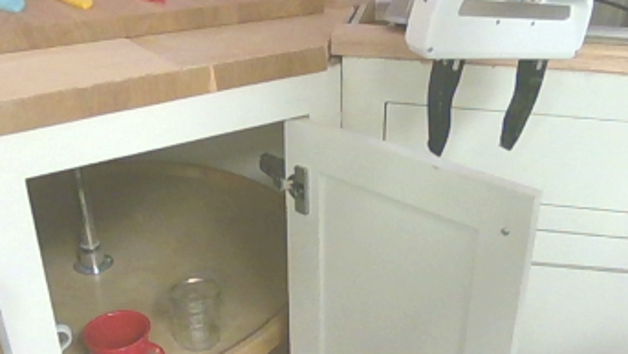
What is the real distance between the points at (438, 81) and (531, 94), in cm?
11.2
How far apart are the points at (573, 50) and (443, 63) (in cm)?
15.3
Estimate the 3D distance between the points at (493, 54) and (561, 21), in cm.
8.3
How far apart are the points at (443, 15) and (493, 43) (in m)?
0.067
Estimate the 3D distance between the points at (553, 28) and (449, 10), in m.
0.132
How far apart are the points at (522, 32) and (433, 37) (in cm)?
10.4
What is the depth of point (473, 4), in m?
0.626
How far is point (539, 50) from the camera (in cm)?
68.7
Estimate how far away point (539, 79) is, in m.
0.715
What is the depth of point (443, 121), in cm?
68.1
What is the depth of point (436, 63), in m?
0.660
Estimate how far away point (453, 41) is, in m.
0.629
